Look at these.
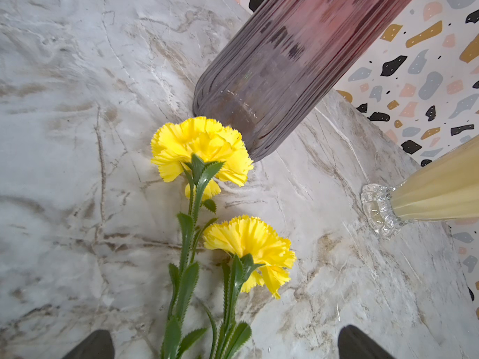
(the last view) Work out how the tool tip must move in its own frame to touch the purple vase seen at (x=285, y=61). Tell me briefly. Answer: 0.044 metres right, 0.099 metres up and 0.135 metres forward, gripper frame.
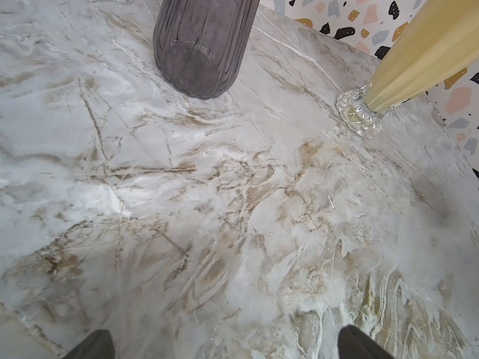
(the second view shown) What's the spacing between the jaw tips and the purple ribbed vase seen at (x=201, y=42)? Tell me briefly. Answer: Looks like 0.242 metres.
